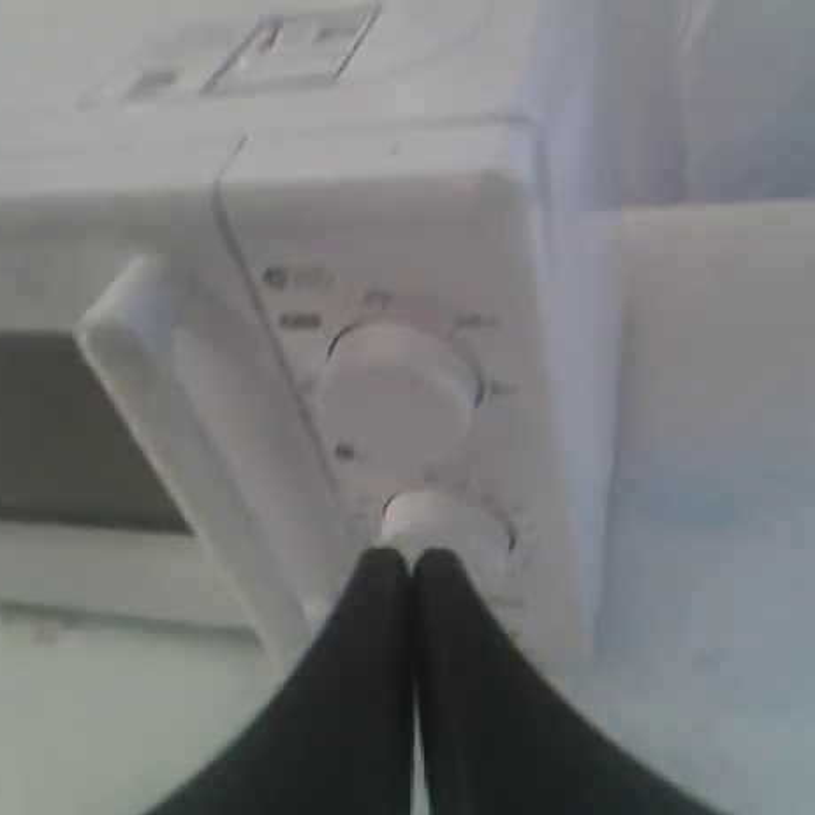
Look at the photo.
[request] Determine the axial distance between the fingertips and the handle seen at (189, 418). Answer in inches. Number only.
[reply] 5.1
[request] Would the gripper have to move left or right to meet the handle seen at (189, 418)?
[reply] left
